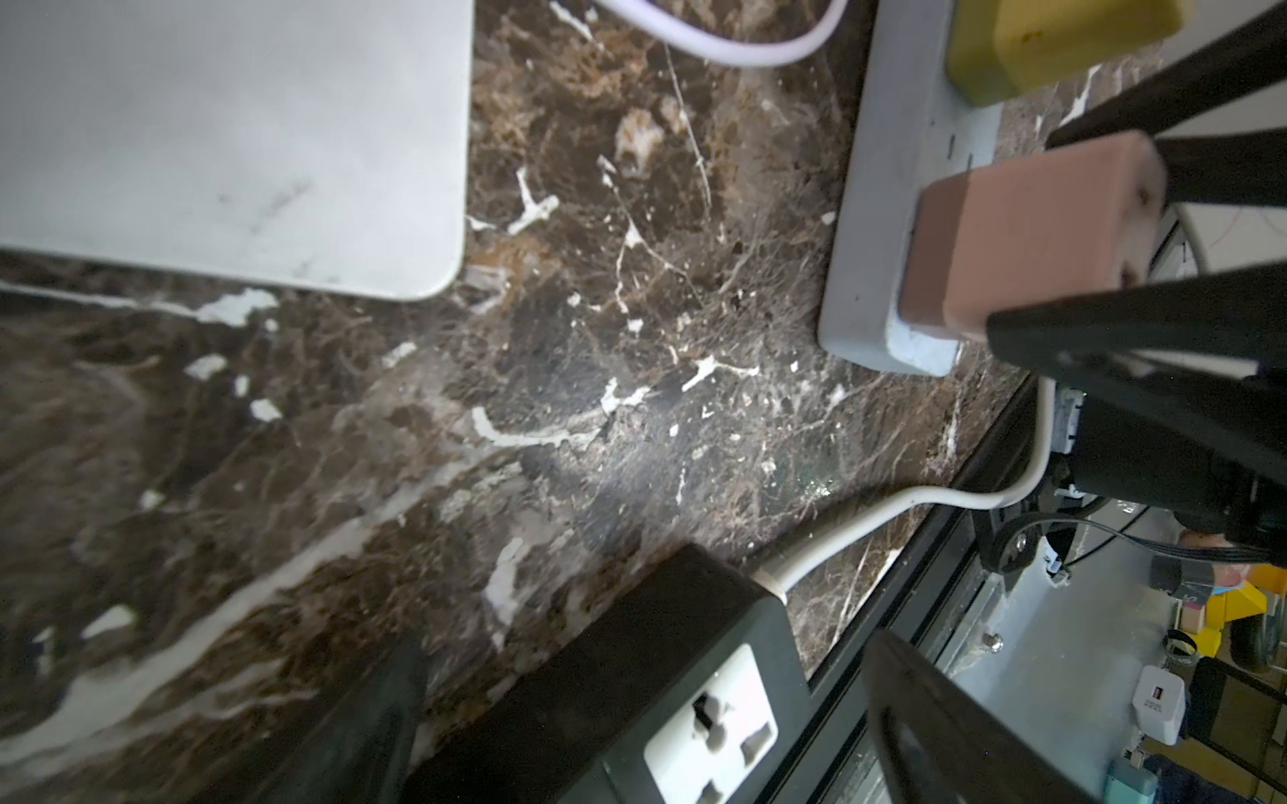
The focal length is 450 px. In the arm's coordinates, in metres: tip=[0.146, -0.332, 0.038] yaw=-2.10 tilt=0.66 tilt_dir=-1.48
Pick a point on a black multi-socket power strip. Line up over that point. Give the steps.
Black multi-socket power strip: pixel (626, 683)
Spot straight below the gripper: (579, 595)
Offset right in the picture ~ 0.002 m
Offset up in the picture ~ -0.012 m
Picture right, in the arm's axes = (cos(yaw), sin(yaw)) = (cos(-2.10), sin(-2.10)) = (-0.505, -0.863)
Picture up, in the arm's axes = (-sin(yaw), cos(yaw)) = (0.863, -0.505)
Move = offset right * picture right + offset up * picture up = 0.002 * (-0.505, -0.863) + (-0.012) * (0.863, -0.505) = (-0.011, 0.004) m
Target = tip + move = (0.146, -0.332) + (-0.011, 0.004) = (0.135, -0.328) m
Length of the move = sqrt((-0.011)**2 + 0.004**2) = 0.012 m
Lined up before moving (within 0.02 m)? 0.012 < 0.02, so yes
